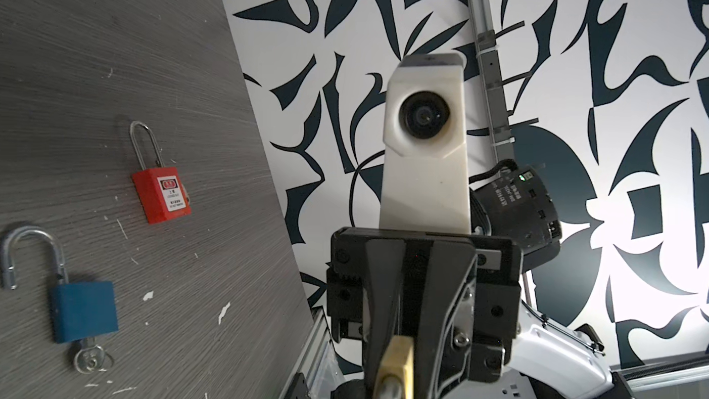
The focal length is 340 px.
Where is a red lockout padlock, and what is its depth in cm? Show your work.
Position in the image: (162, 194)
Endpoints: (135, 121), (171, 218)
Size in the image = √((171 - 135)² + (218 - 121)²) = 103 px
Physical size ≈ 9.6 cm
Distance from the camera = focal length · physical size / size in the image = 340 · 9.6 / 103 = 31.7 cm
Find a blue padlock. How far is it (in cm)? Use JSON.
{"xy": [81, 302], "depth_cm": 22.4}
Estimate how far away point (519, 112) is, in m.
0.655
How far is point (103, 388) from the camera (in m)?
0.240
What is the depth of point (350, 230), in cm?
18.0
